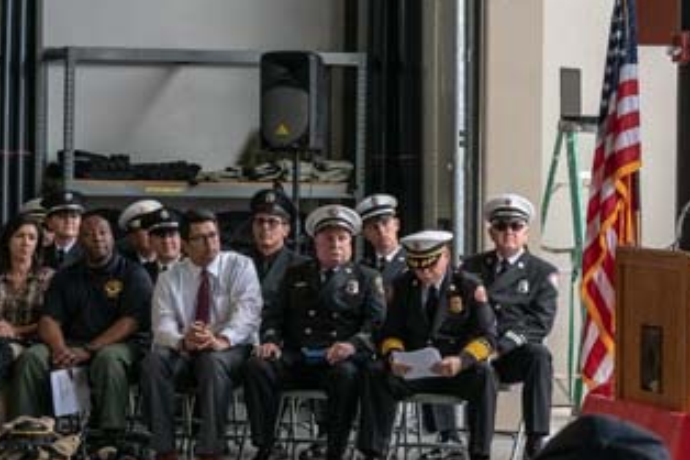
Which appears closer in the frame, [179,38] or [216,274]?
[216,274]

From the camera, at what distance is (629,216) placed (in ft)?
30.3

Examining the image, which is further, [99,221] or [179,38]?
[179,38]

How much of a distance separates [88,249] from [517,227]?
7.74ft

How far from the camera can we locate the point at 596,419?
2.37m

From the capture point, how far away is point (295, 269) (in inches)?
465

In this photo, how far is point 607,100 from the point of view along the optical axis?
935cm

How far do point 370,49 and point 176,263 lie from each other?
11.6 ft

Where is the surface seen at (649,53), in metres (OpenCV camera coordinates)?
(2.54, -1.47, 18.61)

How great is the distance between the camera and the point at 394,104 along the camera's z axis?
1485cm

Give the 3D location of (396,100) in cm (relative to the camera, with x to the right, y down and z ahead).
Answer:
(35, -87, 1485)

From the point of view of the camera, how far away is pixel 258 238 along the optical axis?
12.4 meters

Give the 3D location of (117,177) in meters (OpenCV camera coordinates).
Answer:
(-1.47, -0.34, 14.25)

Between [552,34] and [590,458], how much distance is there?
590 inches

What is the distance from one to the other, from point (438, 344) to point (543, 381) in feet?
1.84

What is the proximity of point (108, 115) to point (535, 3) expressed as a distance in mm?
3166

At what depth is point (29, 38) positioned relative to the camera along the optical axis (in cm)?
1475

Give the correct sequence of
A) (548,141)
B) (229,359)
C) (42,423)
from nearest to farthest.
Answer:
(42,423), (229,359), (548,141)

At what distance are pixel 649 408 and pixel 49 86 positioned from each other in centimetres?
833

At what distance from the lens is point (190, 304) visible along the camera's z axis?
11.8 m

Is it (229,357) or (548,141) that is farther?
(548,141)

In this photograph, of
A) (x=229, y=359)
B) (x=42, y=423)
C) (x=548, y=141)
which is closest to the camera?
(x=42, y=423)

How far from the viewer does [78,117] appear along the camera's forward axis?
14.9m
